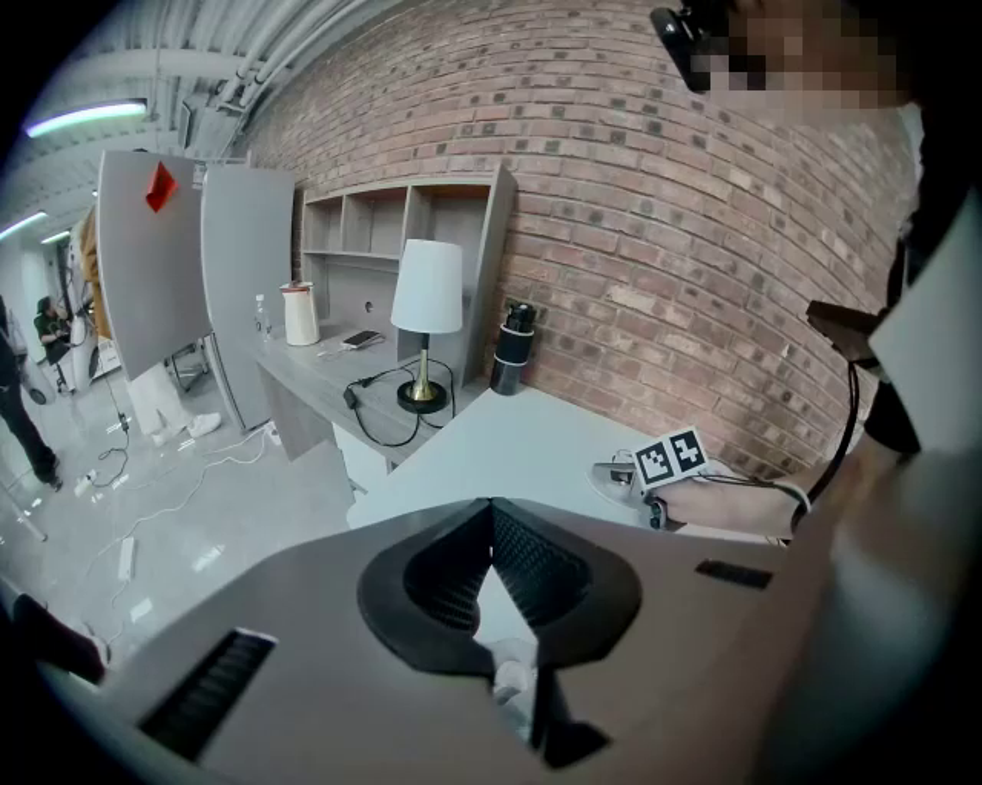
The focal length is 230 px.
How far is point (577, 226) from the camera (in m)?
0.506
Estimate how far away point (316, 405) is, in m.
0.493
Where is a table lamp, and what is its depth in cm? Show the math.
Pixel: (427, 307)
Edges: (394, 324), (458, 329)
Size in the image = √((458 − 394)² + (329 − 324)²) = 64 px
Actual size ≈ 13.0 cm
Distance = focal length × actual size ÷ size in the image = 230 × 13.0 ÷ 64 = 46.7 cm
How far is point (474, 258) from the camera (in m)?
0.636
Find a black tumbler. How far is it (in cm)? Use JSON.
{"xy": [516, 336], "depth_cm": 57.0}
